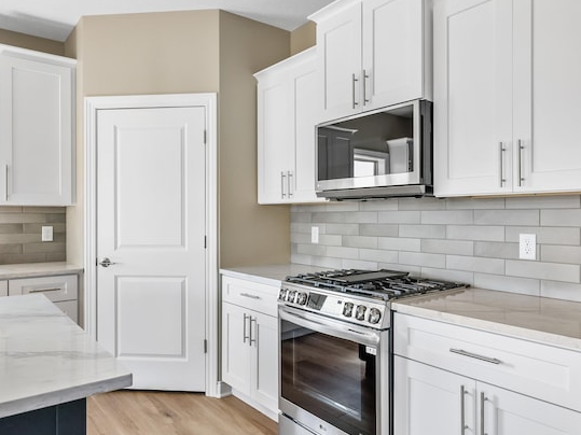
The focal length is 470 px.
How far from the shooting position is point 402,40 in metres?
2.28

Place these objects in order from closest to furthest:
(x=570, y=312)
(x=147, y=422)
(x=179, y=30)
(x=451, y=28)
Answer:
1. (x=570, y=312)
2. (x=451, y=28)
3. (x=147, y=422)
4. (x=179, y=30)

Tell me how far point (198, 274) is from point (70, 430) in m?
2.19

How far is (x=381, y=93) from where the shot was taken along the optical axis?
2.37 m

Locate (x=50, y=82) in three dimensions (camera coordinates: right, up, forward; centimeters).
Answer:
(-178, 100, 356)

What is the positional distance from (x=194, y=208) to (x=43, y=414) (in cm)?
227

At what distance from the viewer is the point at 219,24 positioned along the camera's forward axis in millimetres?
3410

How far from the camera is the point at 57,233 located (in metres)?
3.99

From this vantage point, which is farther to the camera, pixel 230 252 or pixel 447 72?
pixel 230 252

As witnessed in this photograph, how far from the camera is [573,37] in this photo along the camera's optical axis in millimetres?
1731

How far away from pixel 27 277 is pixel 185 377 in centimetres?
129

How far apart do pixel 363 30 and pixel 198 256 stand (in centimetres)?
188

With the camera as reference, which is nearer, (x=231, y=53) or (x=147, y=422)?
(x=147, y=422)

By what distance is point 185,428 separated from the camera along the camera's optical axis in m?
2.84

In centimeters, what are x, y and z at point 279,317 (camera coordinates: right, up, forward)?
(-6, -55, 263)

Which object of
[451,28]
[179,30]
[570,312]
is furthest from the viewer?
[179,30]

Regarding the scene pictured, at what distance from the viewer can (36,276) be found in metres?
3.34

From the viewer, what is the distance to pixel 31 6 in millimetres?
3414

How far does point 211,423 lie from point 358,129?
6.44 ft

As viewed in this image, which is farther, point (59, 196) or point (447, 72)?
point (59, 196)

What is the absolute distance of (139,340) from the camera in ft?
11.3

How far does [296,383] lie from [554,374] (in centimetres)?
135

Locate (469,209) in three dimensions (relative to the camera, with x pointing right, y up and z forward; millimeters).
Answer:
(927, 42, 2430)
